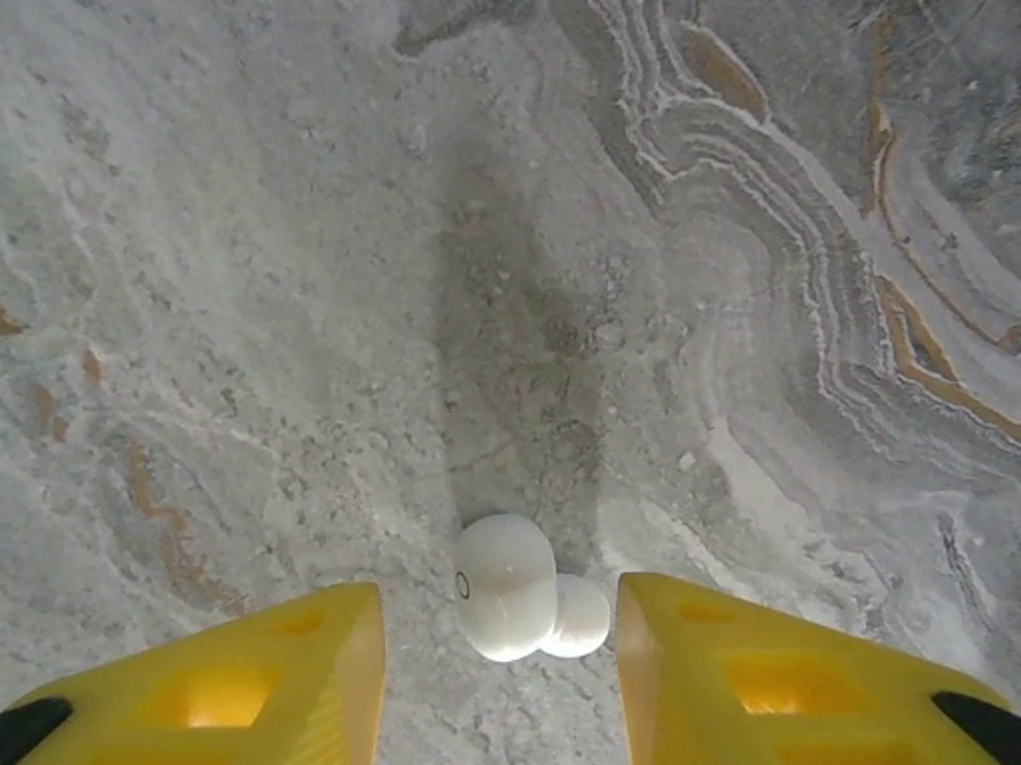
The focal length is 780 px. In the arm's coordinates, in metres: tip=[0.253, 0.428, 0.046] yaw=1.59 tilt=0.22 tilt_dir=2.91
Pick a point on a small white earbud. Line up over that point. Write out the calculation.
Small white earbud: at (521, 589)
Going straight down, the gripper lands at: (494, 542)
Offset right in the picture ≈ 0.004 m
Offset up in the picture ≈ -0.005 m
Picture right, in the arm's axes = (cos(yaw), sin(yaw)) = (cos(1.59), sin(1.59)) = (-0.019, 1.000)
Picture up, in the arm's axes = (-sin(yaw), cos(yaw)) = (-1.000, -0.019)
Move = offset right × picture right + offset up × picture up = 0.004 × (-0.019, 1.000) + (-0.005) × (-1.000, -0.019) = (0.005, 0.004) m
New position = tip + move = (0.253, 0.428) + (0.005, 0.004) = (0.258, 0.432) m
Length of the move = √(0.005² + 0.004²) = 0.006 m
Lined up to begin with (within 0.02 m)? 0.006 < 0.02, so yes
